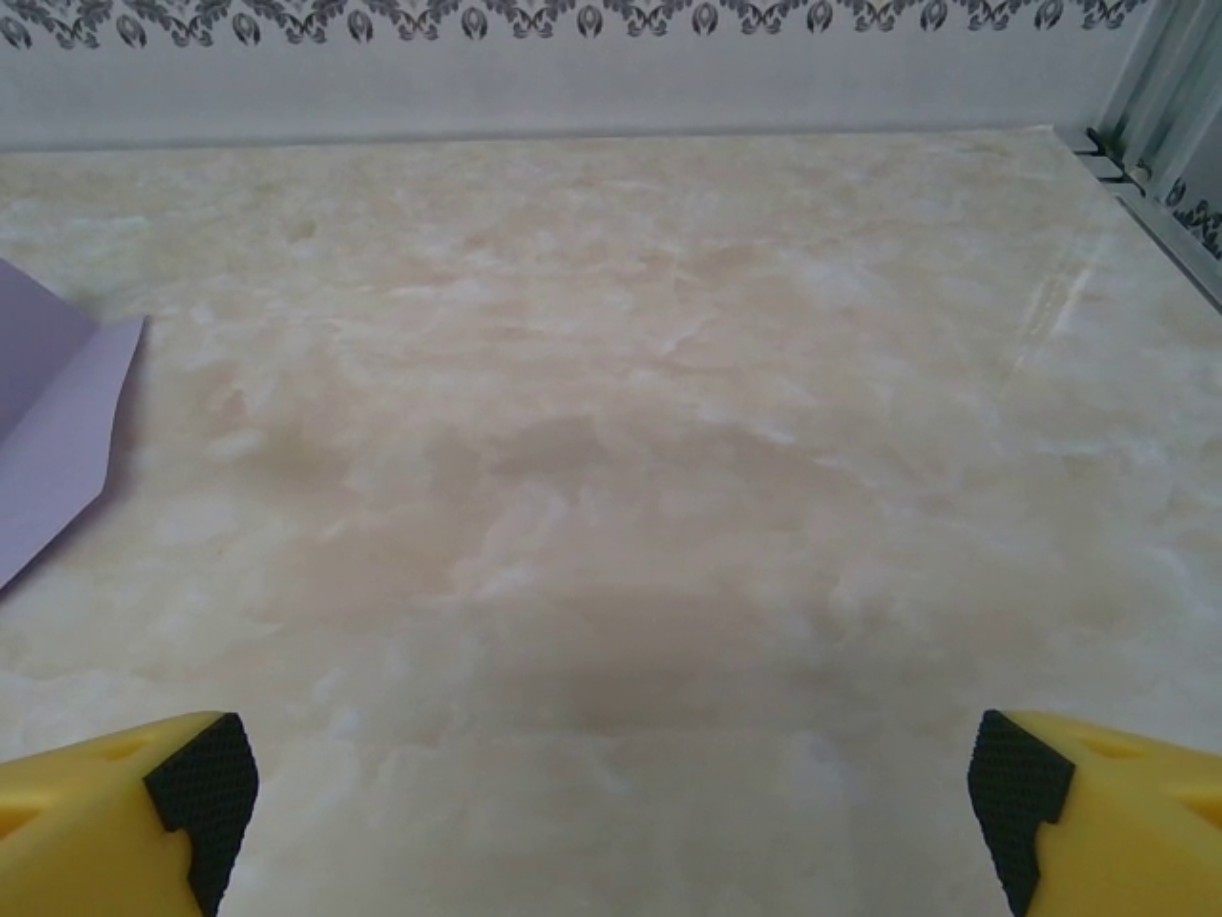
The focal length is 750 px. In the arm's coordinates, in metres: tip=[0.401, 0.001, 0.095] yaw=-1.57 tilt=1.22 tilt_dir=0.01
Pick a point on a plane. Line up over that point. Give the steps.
Plane: pixel (58, 444)
Going straight down, the gripper lands: below the image
Error right in the image ~ -0.187 m
Error up in the image ~ 0.138 m
Image right, in the arm's axes = (cos(yaw), sin(yaw)) = (cos(-1.57), sin(-1.57)) = (0.001, -1.000)
Image up, in the arm's axes = (-sin(yaw), cos(yaw)) = (1.000, 0.001)
Move = error right * image right + error up * image up = -0.187 * (0.001, -1.000) + 0.138 * (1.000, 0.001) = (0.138, 0.187) m
Goal = tip + move = (0.401, 0.001) + (0.138, 0.187) = (0.539, 0.188) m
Length of the move = sqrt(0.138**2 + 0.187**2) = 0.232 m
Already lined up (within 0.02 m)? 0.232 >= 0.02, so no
